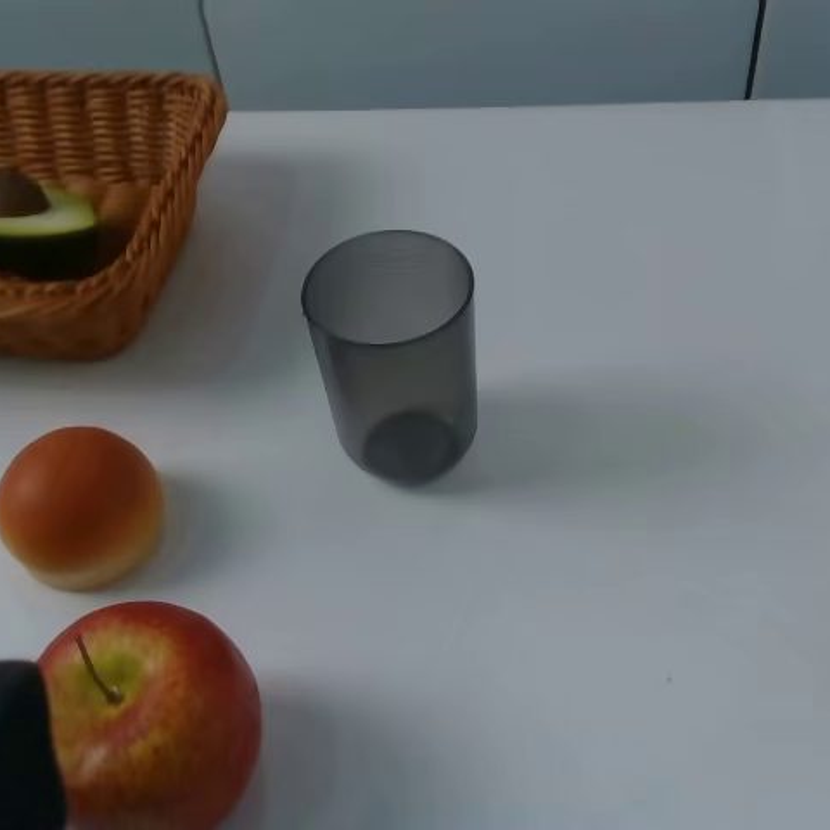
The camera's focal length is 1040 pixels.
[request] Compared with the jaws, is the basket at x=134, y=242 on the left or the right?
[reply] left
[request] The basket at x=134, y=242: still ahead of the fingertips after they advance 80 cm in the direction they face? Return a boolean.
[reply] false
